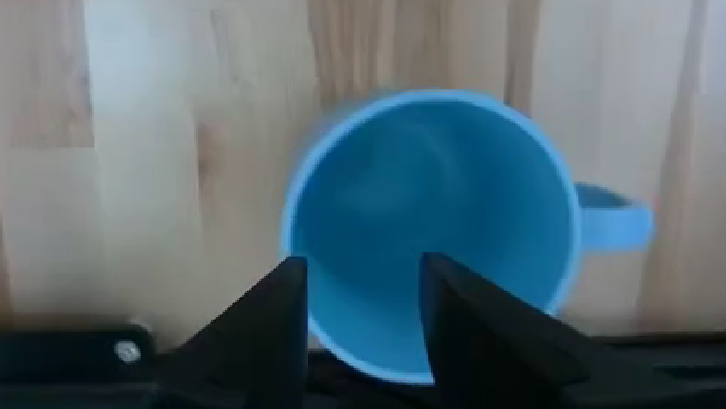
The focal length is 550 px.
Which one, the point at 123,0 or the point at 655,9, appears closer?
the point at 123,0

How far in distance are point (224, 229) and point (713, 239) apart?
0.772ft

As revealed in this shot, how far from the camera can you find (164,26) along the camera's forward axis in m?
0.225

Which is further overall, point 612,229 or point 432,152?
point 432,152

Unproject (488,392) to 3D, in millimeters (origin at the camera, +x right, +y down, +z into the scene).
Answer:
(17, 26, 78)

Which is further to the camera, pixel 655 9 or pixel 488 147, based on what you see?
pixel 655 9

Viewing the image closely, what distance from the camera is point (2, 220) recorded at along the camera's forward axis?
23.1 cm

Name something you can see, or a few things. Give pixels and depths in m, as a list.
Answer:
- sky-blue mug (435,220): 0.250 m

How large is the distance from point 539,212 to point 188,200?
0.481ft

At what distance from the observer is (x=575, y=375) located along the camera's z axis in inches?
2.51

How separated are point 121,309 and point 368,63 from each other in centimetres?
15.8

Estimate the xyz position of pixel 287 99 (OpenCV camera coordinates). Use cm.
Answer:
(-3.4, -4.6, 24.0)

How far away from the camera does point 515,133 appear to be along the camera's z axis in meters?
0.181

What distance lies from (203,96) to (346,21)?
7.0 cm

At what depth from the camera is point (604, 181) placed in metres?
0.269

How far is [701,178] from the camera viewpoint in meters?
0.276

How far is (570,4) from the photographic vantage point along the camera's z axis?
250 mm

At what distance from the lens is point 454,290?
3.54 inches
